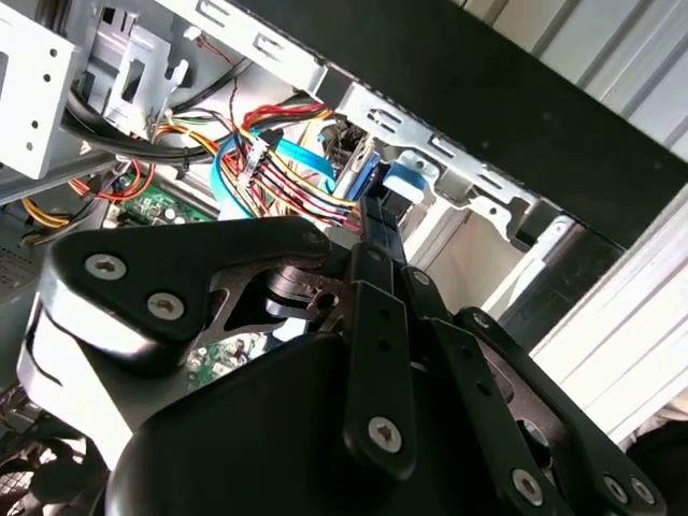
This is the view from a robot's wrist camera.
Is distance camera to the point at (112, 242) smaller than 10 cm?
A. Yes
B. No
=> A.
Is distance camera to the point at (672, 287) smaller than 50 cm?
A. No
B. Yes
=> B.
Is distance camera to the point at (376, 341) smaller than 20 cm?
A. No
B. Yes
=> B.
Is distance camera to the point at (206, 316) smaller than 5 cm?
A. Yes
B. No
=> B.
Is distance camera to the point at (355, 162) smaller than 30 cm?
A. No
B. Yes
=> B.
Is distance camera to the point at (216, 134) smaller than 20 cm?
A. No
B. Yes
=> A.
